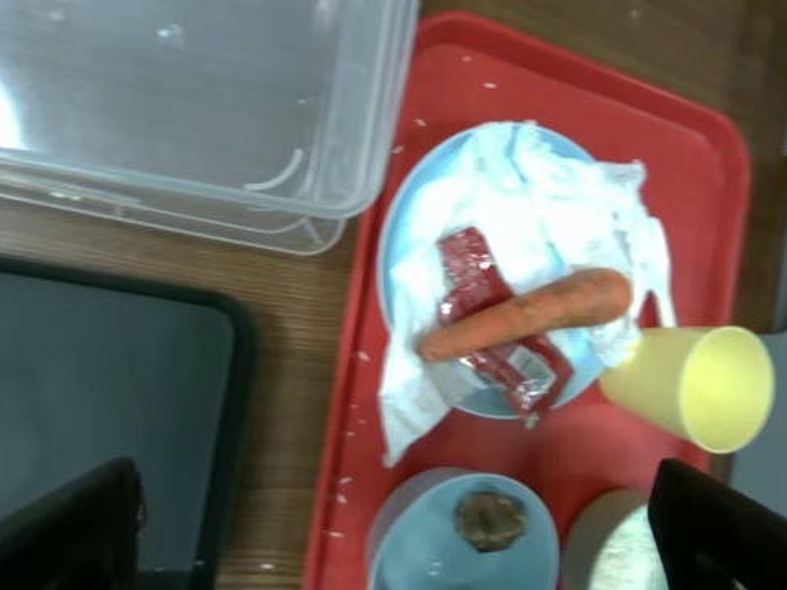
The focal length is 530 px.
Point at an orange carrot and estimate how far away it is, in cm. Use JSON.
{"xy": [584, 300], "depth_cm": 32.8}
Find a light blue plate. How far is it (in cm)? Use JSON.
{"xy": [486, 403], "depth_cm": 33.3}
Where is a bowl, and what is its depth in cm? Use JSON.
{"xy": [423, 558], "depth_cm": 33.5}
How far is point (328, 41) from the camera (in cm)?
30.2
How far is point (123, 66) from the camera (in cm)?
26.9
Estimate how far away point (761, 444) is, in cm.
42.0
